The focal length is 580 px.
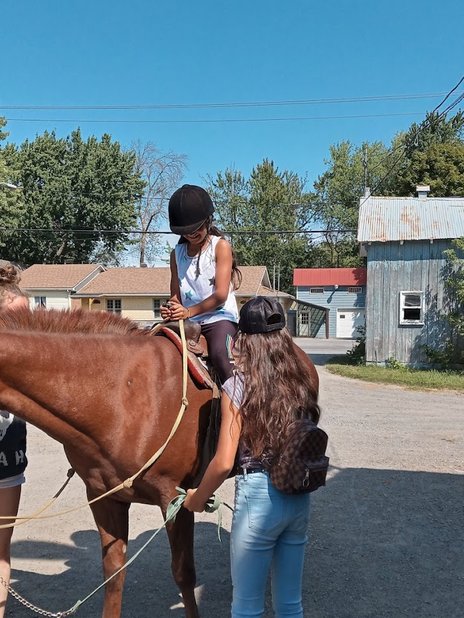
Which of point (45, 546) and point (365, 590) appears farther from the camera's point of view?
point (45, 546)

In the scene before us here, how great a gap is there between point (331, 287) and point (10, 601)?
40498mm

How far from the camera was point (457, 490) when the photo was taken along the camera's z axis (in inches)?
236

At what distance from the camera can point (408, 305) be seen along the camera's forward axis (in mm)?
17824

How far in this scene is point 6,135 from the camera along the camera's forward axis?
1398 inches

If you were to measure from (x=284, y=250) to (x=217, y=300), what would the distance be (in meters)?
50.5

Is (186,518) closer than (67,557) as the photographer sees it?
Yes

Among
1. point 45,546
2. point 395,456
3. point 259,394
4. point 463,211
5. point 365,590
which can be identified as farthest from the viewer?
point 463,211

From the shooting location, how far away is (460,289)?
607 inches

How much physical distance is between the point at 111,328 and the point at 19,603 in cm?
220

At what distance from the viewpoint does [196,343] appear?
10.3ft

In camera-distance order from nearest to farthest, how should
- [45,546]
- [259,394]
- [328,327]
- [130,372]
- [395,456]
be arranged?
[259,394] → [130,372] → [45,546] → [395,456] → [328,327]

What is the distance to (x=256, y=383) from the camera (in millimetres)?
2352

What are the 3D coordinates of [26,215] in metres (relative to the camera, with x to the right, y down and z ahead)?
(-14.34, -6.50, 40.47)

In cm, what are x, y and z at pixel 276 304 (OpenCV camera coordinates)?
(19, -2, 247)

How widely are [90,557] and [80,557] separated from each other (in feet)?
0.27

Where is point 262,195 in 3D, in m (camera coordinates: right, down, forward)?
(2.70, -10.08, 51.99)

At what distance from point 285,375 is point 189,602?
154 centimetres

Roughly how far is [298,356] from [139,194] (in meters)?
42.0

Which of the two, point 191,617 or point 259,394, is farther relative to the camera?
point 191,617

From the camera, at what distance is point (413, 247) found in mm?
17638

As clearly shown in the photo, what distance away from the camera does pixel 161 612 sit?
3.64 meters

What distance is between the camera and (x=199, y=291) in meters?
3.50
